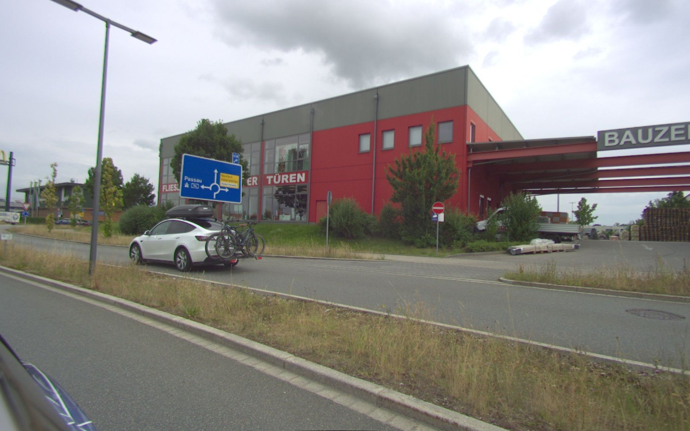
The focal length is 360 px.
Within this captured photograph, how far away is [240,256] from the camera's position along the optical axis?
9.64 m

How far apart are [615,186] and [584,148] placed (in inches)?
604

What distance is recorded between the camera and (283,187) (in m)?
34.1

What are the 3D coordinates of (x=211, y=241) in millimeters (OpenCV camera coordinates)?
(-3599, 731, 10073)

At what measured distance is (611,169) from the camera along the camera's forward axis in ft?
89.9

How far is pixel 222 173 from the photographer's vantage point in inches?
821

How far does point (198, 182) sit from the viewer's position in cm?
1985

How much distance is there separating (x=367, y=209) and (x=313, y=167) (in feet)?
22.7

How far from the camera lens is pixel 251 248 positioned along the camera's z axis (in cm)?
977

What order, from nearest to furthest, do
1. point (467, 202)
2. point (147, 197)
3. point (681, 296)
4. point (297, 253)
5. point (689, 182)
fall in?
point (681, 296) → point (297, 253) → point (467, 202) → point (689, 182) → point (147, 197)

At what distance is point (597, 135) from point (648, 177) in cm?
1596

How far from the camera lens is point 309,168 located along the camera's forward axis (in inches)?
1268

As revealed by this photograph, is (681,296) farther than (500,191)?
No

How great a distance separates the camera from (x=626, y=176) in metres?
26.9

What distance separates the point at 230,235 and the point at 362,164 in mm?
19736

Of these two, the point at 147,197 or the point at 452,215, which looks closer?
the point at 452,215

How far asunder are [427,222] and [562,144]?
9429mm

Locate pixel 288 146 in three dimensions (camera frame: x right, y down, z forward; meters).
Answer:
(-4.98, -6.38, 34.89)

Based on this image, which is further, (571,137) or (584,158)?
(584,158)

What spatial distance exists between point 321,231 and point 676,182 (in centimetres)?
2939

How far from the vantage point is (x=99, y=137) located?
962 cm

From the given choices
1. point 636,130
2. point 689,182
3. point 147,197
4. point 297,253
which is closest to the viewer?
point 297,253

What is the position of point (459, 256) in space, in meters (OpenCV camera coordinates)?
(5.64, 1.93, 16.93)
